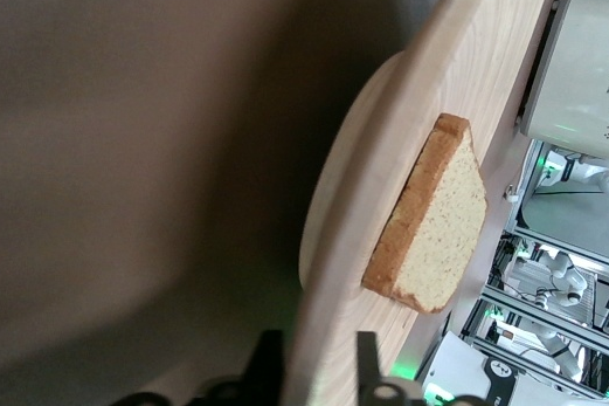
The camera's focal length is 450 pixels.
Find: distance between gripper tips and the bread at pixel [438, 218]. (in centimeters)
6.7
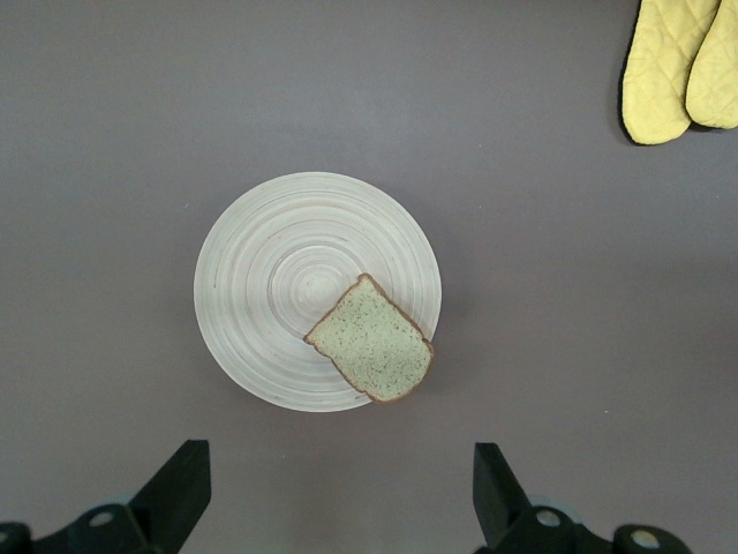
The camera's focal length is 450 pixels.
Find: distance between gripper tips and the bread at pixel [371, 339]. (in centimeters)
38.7
